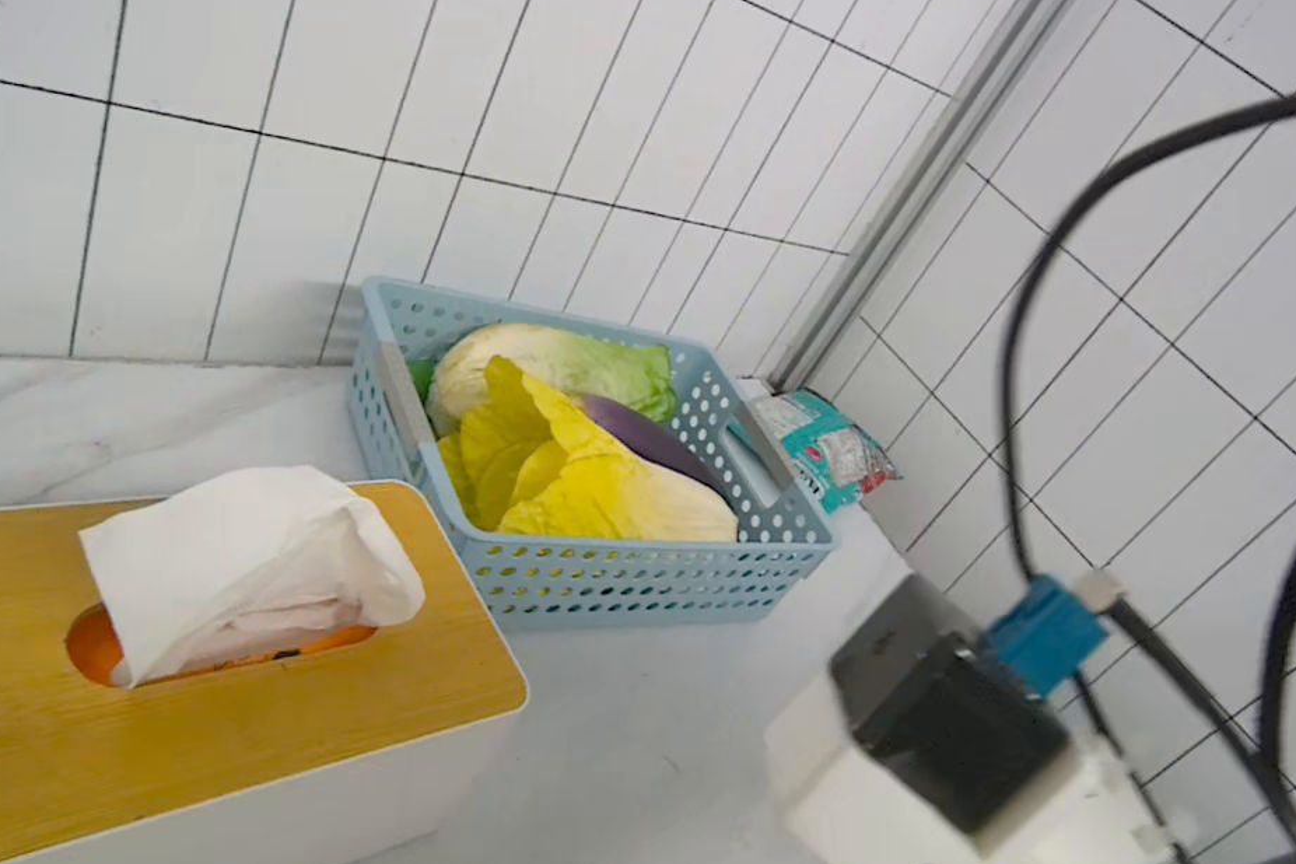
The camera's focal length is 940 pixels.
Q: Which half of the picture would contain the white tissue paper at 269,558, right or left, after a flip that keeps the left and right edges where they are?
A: Left.
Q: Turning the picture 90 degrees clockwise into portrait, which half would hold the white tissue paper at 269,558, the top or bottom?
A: Top.
